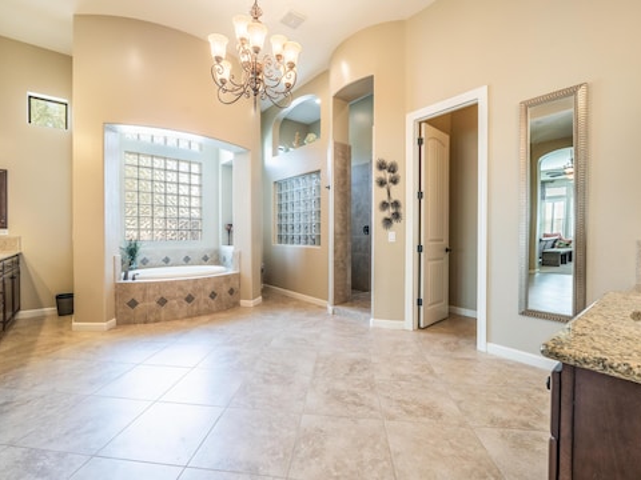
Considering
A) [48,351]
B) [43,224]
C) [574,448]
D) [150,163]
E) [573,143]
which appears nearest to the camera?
[574,448]

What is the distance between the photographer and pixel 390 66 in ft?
12.3

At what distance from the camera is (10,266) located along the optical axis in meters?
3.56

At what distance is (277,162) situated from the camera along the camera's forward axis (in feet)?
19.8

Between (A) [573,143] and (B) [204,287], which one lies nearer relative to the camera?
(A) [573,143]

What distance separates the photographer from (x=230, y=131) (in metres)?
4.51

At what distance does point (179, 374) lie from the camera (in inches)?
99.7

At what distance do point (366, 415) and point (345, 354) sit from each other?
1.00 metres

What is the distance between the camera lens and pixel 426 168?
3.72 m

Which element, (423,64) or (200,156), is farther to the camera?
(200,156)

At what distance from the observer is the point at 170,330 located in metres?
3.67

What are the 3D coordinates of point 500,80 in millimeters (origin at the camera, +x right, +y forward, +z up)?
(1654, 2912, 1473)

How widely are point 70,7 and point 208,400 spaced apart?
4453 millimetres

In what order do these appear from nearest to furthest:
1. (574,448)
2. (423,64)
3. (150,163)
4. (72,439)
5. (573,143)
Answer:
1. (574,448)
2. (72,439)
3. (573,143)
4. (423,64)
5. (150,163)

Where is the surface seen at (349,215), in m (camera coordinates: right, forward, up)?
(0.44, 4.83, 0.38)

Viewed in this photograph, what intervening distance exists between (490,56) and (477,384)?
2.92 metres

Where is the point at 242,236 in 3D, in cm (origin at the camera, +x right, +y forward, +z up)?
(-124, 491, 5)

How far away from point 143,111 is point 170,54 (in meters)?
0.85

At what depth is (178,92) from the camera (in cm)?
400

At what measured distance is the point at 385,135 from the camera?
380cm

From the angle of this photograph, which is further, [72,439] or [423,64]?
[423,64]

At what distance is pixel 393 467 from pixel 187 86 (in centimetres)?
455

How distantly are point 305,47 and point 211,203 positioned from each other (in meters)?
3.27
